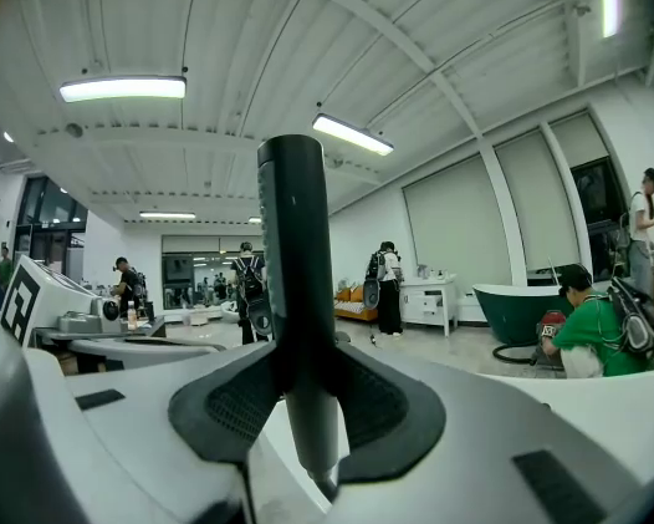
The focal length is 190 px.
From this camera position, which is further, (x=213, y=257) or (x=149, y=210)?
(x=213, y=257)

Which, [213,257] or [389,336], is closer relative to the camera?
[389,336]

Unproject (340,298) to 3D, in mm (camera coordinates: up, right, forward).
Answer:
(-868, 318, 4494)

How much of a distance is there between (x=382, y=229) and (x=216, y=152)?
3.399m

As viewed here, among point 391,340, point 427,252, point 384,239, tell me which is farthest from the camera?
point 384,239

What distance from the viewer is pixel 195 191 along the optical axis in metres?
3.156

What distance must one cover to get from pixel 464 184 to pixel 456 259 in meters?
1.220

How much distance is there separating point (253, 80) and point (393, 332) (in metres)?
3.702

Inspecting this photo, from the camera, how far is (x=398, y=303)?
2.896 metres

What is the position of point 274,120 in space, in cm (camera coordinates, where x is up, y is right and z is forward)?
(171.6, -61.4, 186.5)

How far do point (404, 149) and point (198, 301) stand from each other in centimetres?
615.8

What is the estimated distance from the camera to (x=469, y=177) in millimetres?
2486

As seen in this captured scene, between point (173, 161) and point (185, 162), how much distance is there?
7.85 inches

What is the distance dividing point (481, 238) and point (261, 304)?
3303 mm

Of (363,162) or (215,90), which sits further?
(363,162)

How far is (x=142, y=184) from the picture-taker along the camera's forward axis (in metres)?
2.391

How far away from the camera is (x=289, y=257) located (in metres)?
0.074

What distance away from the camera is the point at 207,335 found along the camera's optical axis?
3.524 metres

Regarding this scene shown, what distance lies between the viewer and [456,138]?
2283 millimetres

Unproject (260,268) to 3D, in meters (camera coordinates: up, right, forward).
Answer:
(-0.086, -0.860, 2.338)

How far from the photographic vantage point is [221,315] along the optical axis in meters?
4.983

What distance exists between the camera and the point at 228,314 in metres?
4.774

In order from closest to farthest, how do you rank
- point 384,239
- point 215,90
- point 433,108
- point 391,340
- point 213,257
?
point 215,90, point 433,108, point 391,340, point 384,239, point 213,257
